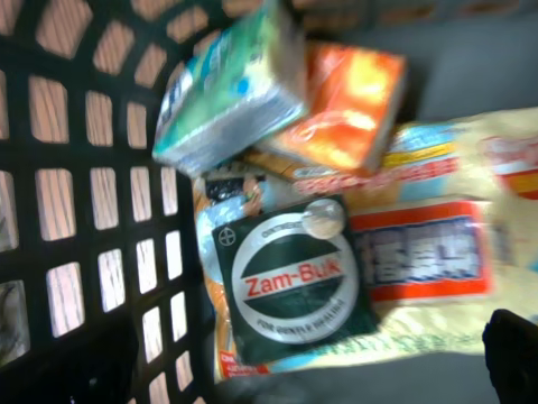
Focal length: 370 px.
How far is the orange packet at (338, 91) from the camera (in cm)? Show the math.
Real span ≈ 5.4 cm
Edges: (317, 164), (351, 47)
Apparent span = sqrt((351 - 317)^2 + (164 - 47)^2) = 122 px
Depth = focal length * real span / apparent span = 370 * 5.4 / 122 = 16.4 cm
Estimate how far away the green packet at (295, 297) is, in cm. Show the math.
Real span ≈ 6.0 cm
Edges: (272, 214), (310, 348)
Apparent span = sqrt((310 - 272)^2 + (348 - 214)^2) = 139 px
Depth = focal length * real span / apparent span = 370 * 6.0 / 139 = 16.0 cm
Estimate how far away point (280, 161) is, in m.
0.183
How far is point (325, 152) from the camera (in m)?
0.160
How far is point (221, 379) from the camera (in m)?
0.198
